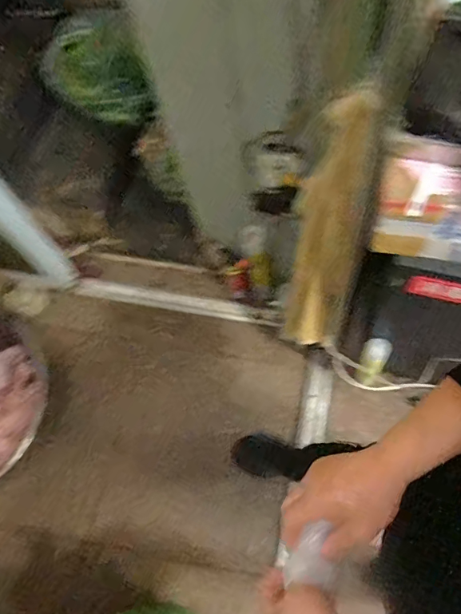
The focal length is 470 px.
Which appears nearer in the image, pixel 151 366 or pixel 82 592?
pixel 82 592

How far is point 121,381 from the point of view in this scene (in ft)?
5.038

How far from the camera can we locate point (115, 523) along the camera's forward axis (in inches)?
53.97

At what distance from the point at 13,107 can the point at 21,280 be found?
0.526 m

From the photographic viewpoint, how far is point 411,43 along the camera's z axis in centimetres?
68.9

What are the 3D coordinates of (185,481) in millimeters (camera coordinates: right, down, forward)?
(-128, 522, 1398)

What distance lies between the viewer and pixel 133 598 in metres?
1.259

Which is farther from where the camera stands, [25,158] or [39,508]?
[25,158]

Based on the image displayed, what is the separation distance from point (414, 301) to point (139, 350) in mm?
912

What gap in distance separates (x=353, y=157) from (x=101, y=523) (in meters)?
1.201

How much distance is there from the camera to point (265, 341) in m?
1.563

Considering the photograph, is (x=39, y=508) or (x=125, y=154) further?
(x=125, y=154)

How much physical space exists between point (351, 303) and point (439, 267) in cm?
24.7

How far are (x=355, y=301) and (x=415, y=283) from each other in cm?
16.8

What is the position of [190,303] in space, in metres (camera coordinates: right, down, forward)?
(-0.130, -0.010, 1.657)

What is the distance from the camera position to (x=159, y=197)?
167.5 cm

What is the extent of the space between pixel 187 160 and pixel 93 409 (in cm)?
79.9

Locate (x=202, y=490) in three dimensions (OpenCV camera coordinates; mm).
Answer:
(-78, 544, 1379)

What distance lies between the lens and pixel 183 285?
70.92 inches

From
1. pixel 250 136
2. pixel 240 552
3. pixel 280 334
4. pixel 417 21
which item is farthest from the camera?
pixel 280 334

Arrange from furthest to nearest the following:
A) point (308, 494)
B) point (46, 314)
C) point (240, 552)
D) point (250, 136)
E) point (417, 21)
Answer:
point (46, 314) → point (240, 552) → point (250, 136) → point (417, 21) → point (308, 494)

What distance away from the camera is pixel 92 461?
1.452m

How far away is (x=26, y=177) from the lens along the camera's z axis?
63.07 inches
